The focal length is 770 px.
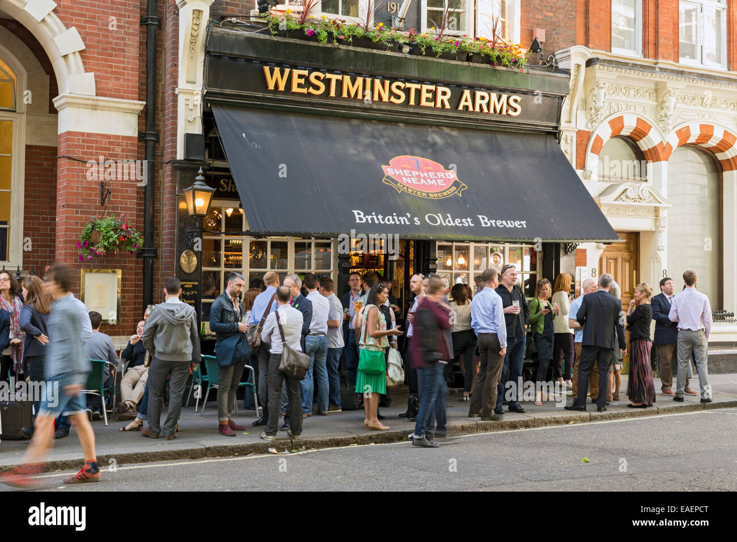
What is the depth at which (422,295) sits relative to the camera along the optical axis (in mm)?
9703

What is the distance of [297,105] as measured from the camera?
12.0 m

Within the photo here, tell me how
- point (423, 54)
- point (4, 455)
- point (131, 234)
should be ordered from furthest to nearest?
1. point (423, 54)
2. point (131, 234)
3. point (4, 455)

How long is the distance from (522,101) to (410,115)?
2258 mm

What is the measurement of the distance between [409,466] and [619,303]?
504cm

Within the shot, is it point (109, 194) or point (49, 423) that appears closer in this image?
point (49, 423)

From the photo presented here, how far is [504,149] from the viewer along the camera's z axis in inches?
539

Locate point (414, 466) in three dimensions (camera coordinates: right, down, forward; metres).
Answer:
(0.46, 1.93, 7.62)

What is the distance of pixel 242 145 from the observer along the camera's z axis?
1118 cm

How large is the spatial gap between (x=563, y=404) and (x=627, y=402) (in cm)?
115

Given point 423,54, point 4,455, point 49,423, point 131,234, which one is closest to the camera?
point 49,423

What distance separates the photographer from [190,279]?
37.0ft

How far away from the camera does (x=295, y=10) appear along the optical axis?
11.9 metres

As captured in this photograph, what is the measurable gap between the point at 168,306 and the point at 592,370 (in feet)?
21.5

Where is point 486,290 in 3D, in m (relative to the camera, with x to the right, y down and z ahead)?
(1.53, 0.26, 10.05)

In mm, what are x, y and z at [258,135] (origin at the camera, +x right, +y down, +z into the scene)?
(-1623, -2013, 11453)

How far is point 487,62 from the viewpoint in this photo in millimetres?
13484

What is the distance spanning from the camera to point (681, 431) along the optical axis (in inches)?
385

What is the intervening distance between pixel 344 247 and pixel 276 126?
7.25 feet

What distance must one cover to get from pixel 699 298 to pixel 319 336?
238 inches

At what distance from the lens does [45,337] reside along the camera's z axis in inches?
348
